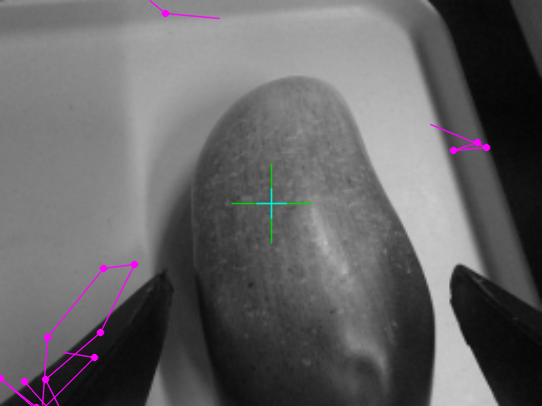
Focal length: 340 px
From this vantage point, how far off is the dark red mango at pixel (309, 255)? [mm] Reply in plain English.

The dark red mango at pixel (309, 255) is at a depth of 72 millimetres.

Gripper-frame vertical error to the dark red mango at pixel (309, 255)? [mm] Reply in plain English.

The TCP, moving up or down in the tool frame to center on the dark red mango at pixel (309, 255), needs to go 26 millimetres up.

